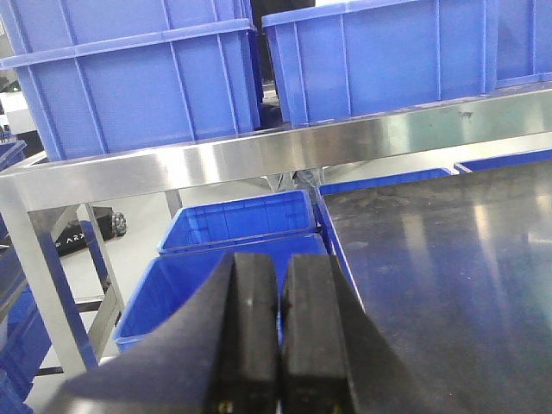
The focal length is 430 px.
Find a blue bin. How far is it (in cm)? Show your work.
Position in the image: (363, 56)
Edges: (275, 71), (497, 35)
Apparent size = √((497 - 275)² + (71 - 35)²) = 225 px
Real size ≈ 32.2 cm
Depth = focal length × real size / apparent size = 430 × 32.2 / 225 = 61.5 cm
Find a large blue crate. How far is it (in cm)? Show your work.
Position in the image: (178, 85)
Edges: (31, 109), (253, 74)
Apparent size = √((253 - 31)² + (109 - 74)²) = 225 px
Real size ≈ 32.0 cm
Depth = focal length × real size / apparent size = 430 × 32.0 / 225 = 61.2 cm
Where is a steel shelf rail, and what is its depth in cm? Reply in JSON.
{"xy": [37, 191], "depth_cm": 61.1}
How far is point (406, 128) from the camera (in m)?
0.59
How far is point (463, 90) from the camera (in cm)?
63.8
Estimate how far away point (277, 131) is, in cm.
60.7
